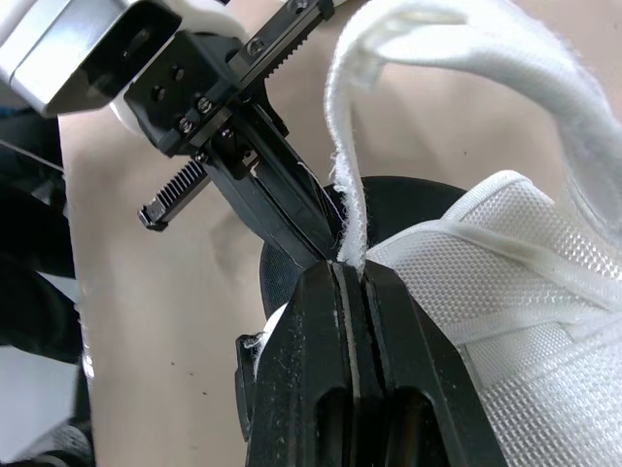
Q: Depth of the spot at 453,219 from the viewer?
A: Approximately 11.3 centimeters.
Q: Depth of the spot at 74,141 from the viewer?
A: Approximately 27.4 centimeters.
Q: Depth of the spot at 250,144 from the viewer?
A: Approximately 13.9 centimeters.
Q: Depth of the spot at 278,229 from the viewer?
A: Approximately 13.5 centimeters.
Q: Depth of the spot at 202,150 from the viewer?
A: Approximately 14.1 centimeters.
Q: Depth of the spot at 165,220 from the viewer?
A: Approximately 18.1 centimeters.
